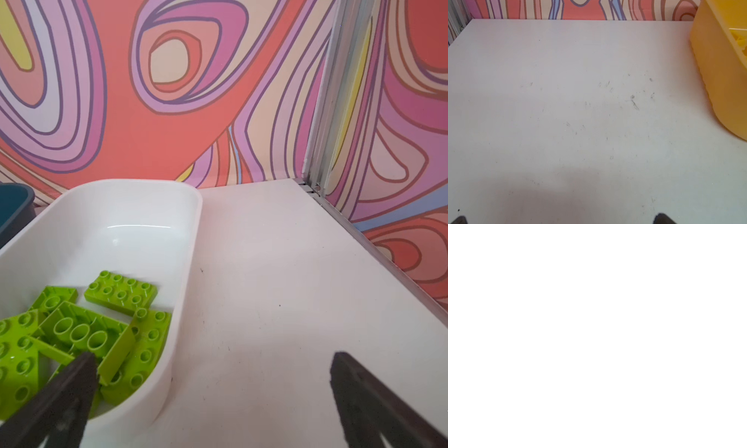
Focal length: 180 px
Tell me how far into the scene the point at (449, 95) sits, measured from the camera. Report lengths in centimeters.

21.8 cm from the camera.

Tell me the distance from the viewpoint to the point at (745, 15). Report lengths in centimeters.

The camera is 35.1 cm from the point at (745, 15).

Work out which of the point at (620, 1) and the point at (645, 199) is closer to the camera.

The nearer one is the point at (645, 199).

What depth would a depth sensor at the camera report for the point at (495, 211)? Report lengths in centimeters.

14.3 cm.

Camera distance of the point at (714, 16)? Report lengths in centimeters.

25.0 cm from the camera.

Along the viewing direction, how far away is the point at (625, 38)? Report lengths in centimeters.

Estimated at 34.0 cm.

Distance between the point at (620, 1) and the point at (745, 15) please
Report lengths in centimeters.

Looks like 19.9 cm.

